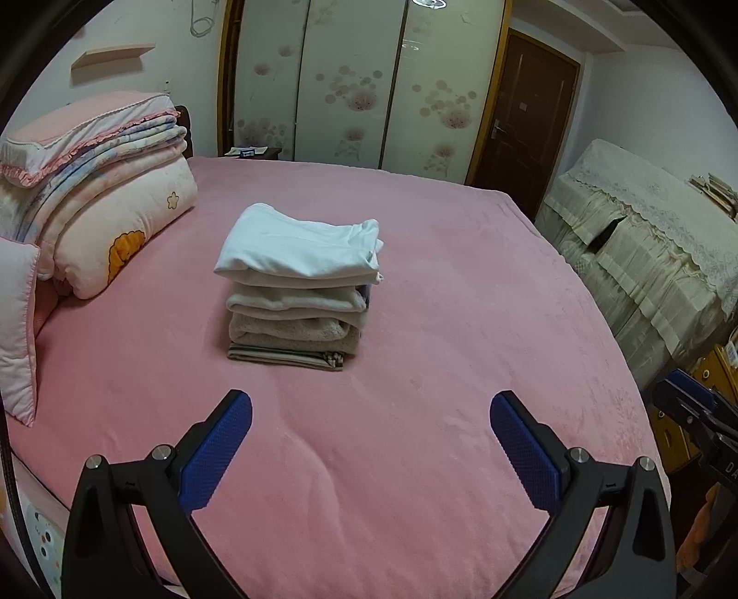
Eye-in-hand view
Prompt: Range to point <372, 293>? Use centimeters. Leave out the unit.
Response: 64.9

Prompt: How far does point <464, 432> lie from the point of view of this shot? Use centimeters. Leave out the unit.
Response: 42.0

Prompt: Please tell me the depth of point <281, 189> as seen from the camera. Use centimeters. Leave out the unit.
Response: 110.1

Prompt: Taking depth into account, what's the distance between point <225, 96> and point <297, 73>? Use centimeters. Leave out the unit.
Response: 64.5

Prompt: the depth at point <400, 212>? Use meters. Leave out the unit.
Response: 1.023

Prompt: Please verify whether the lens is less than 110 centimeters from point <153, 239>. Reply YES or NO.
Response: YES.

